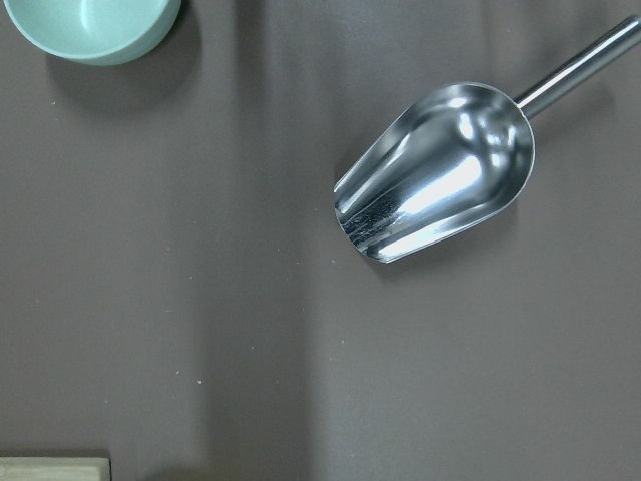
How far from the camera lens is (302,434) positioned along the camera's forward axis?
357 mm

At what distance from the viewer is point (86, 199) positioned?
0.380m

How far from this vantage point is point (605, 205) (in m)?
0.345

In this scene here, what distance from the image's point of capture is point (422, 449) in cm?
34.9

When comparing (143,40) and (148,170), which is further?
(148,170)

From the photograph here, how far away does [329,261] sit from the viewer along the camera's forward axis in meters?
0.361

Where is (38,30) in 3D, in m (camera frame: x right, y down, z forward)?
(-0.211, -0.155, 0.343)

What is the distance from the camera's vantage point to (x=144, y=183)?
0.376 metres

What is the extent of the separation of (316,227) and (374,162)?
67mm

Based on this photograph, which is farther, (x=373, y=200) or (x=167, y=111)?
(x=167, y=111)

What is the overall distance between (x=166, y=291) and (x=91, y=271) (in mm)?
65

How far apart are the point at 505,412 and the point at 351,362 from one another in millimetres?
120

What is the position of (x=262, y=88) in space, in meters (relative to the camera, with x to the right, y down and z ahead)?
(-0.047, -0.121, 0.372)

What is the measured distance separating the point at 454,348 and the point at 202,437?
8.16 inches

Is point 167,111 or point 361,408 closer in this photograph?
point 361,408

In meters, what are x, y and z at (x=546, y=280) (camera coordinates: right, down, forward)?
(0.168, 0.031, 0.347)

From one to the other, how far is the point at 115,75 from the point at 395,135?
0.236 meters

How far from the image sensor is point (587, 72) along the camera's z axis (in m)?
0.309

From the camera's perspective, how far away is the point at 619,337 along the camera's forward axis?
13.41 inches

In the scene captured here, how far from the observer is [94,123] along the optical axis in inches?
15.05

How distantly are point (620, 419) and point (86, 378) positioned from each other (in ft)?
1.348
